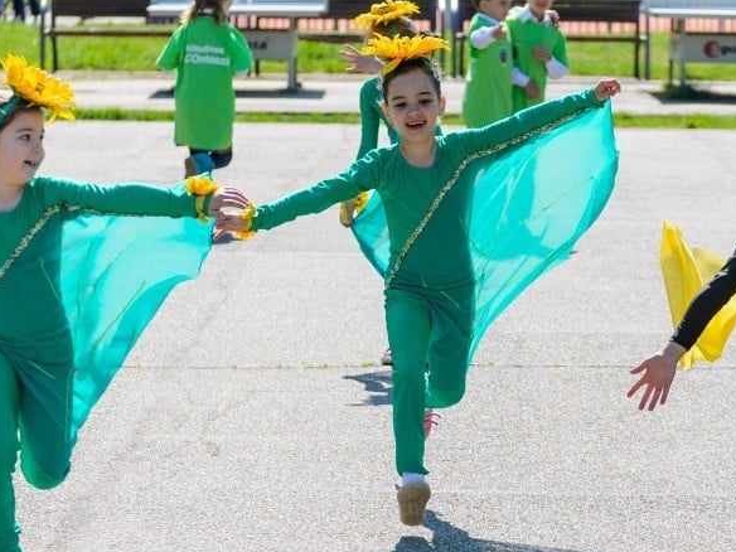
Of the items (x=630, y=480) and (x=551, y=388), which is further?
(x=551, y=388)

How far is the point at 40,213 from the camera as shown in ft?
20.0

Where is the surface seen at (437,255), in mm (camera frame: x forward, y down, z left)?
(6808, -74, -250)

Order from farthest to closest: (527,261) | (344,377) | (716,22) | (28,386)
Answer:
(716,22)
(344,377)
(527,261)
(28,386)

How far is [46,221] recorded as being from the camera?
6.11 m

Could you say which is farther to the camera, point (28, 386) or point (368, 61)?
point (368, 61)

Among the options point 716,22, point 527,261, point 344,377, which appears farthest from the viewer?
point 716,22

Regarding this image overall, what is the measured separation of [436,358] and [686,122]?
43.1 ft

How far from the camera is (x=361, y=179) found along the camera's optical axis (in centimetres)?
675

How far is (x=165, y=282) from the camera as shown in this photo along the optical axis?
22.3 ft

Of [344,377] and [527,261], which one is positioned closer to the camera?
[527,261]

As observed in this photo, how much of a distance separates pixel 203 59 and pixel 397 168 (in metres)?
5.88

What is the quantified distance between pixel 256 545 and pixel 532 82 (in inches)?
250

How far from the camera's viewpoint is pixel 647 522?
6.60 meters

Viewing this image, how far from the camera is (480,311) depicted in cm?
717

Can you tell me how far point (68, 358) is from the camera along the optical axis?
6212mm

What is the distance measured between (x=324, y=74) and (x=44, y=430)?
1852 centimetres

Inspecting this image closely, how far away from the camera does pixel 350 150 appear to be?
56.2ft

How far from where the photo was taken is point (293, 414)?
323 inches

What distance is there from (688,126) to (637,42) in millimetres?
4703

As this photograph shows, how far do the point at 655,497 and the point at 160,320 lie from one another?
399 centimetres

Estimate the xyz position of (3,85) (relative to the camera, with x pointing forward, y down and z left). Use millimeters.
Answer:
(6480, -643, 1228)

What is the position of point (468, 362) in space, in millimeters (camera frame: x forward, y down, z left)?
(6975, 316, -366)
